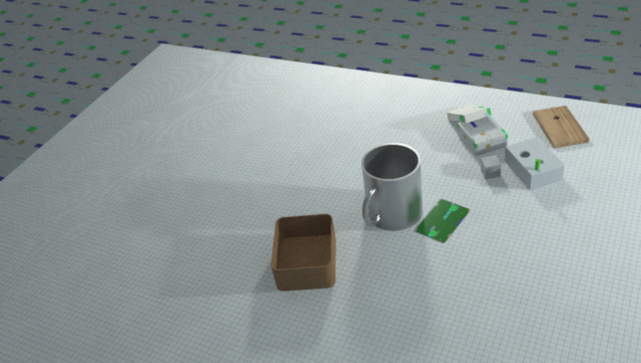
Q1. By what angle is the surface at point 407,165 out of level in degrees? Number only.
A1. 90

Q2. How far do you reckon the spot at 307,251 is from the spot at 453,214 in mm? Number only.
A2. 241

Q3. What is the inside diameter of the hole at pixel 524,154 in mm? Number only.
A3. 18

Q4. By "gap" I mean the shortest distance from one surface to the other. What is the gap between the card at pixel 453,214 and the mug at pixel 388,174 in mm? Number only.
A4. 5

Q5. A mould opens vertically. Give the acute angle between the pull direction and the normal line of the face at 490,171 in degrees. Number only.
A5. 90

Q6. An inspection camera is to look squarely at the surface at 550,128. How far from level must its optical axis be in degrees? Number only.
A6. 89

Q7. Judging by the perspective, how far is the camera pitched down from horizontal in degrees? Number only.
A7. 40

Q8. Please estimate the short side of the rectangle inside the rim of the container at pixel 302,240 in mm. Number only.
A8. 86

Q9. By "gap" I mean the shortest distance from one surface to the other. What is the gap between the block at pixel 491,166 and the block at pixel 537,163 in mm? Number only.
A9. 21

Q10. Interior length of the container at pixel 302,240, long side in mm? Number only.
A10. 108

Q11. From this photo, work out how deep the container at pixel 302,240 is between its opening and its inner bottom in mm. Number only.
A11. 46

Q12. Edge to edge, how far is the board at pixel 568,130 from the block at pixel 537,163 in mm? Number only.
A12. 30

